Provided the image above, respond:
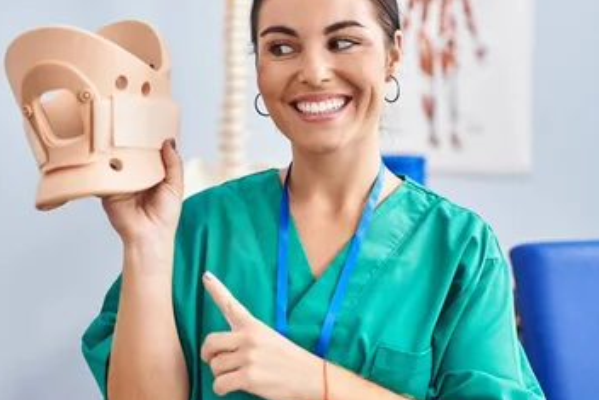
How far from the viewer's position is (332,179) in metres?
0.95

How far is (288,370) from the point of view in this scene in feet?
2.60

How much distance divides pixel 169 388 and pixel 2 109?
4.84 ft

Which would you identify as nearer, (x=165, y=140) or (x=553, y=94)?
(x=165, y=140)

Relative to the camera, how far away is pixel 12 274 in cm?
214

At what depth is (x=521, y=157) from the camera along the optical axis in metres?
2.42

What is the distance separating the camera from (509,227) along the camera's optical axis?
2.44 meters

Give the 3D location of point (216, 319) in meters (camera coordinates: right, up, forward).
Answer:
(-0.09, -0.13, 0.90)

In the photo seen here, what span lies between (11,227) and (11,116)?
0.29 meters

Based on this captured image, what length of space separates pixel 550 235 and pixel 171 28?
4.11 feet

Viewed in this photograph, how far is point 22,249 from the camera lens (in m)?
2.14

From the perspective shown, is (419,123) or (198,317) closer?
(198,317)

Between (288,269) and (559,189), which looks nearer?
(288,269)

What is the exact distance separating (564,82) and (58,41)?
1.93 metres

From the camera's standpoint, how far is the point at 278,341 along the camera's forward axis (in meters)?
0.81

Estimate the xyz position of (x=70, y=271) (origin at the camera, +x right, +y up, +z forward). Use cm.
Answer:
(-61, -19, 217)

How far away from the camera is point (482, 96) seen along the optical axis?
2.38 metres

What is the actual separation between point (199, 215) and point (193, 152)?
1297 mm

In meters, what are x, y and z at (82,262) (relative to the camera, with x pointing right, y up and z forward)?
(-0.58, -0.17, 2.18)

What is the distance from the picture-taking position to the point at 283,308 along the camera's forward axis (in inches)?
35.2

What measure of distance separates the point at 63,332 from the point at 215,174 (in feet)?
2.03
